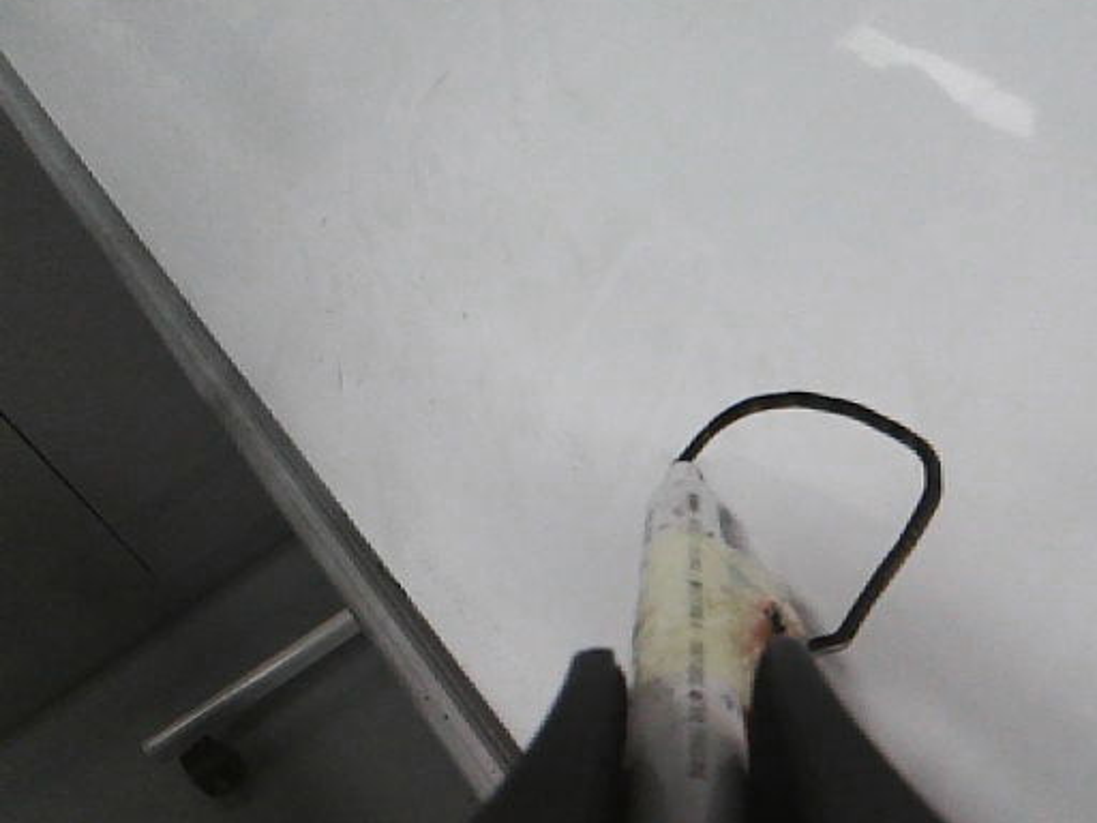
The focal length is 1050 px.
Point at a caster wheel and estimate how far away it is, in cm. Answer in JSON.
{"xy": [211, 764], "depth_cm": 123.1}
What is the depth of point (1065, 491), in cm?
16.7
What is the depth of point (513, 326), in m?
0.255
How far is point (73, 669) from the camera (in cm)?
128.3
